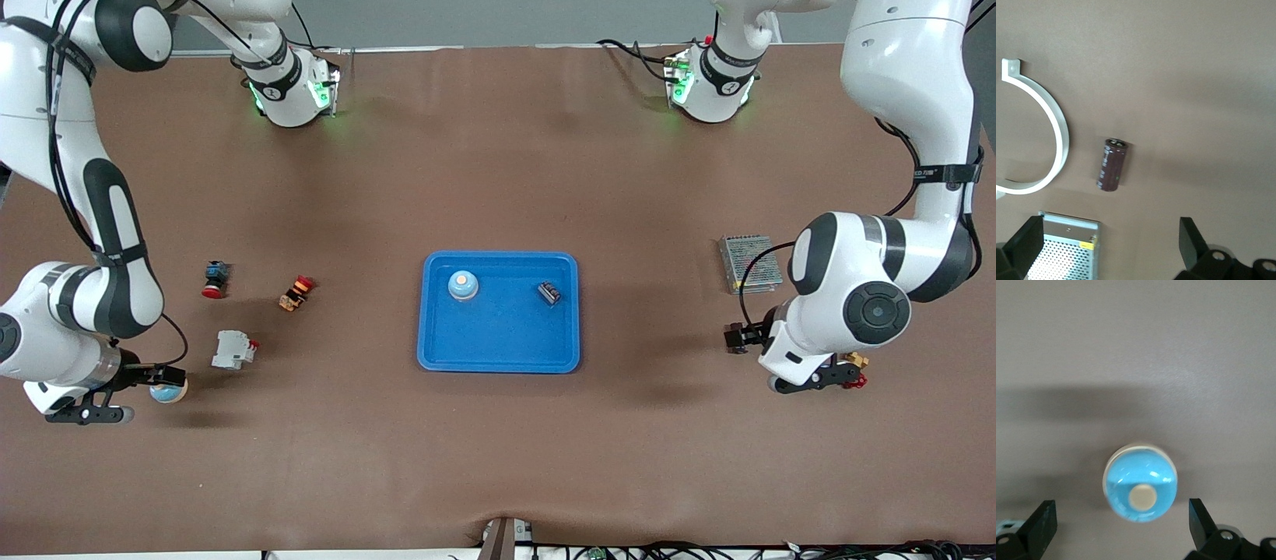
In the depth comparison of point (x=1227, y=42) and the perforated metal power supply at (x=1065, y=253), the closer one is point (x=1227, y=42).
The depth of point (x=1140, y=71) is 269 millimeters.
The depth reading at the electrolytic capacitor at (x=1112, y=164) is 277 millimeters.
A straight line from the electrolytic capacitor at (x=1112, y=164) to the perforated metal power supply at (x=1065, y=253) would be 150 millimeters long.
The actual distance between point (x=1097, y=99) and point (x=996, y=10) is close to 158 millimeters.
